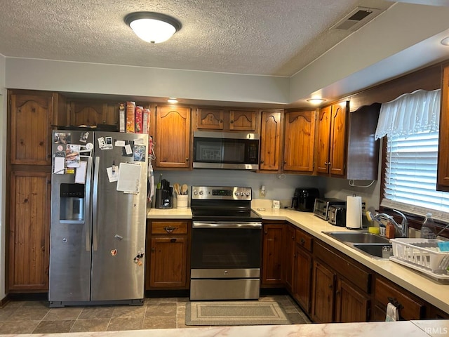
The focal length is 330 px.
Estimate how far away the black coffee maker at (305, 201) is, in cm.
388.9
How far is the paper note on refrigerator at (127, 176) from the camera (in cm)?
310.9
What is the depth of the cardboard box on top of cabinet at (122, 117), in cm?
328.5
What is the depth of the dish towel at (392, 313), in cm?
174.4
